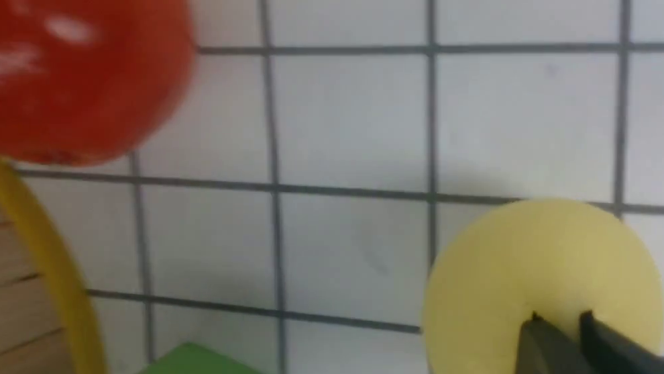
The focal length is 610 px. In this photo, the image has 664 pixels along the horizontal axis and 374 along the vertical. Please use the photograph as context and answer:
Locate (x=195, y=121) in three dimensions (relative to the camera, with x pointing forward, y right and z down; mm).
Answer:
(202, -45, -22)

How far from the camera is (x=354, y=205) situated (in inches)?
7.53

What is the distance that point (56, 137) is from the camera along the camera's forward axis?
0.489 feet

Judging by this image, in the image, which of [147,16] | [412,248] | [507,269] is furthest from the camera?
[412,248]

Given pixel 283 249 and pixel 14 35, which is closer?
pixel 14 35

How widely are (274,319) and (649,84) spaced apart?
13.1 centimetres

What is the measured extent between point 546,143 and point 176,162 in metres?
0.118

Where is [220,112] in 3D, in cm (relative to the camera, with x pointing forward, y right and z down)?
(20.0, -3.7, -2.4)

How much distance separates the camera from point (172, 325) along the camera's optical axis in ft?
0.703

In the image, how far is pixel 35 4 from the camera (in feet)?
0.426

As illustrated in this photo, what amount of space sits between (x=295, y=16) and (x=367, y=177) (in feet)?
0.177

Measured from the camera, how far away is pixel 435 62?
0.180 metres

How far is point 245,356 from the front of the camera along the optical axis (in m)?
0.206

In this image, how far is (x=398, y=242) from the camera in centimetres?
18.9

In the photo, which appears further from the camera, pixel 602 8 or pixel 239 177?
pixel 239 177

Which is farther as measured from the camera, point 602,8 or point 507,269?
point 602,8

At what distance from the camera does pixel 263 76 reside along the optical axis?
0.638ft

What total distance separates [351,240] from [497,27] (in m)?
0.076

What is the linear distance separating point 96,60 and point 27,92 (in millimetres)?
18

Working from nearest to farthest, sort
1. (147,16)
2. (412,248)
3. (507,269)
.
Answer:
(507,269) < (147,16) < (412,248)

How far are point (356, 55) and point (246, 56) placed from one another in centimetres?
3.6

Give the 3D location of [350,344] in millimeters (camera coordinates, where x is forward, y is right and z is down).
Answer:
(196, 6, 51)

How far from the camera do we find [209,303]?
20.9cm
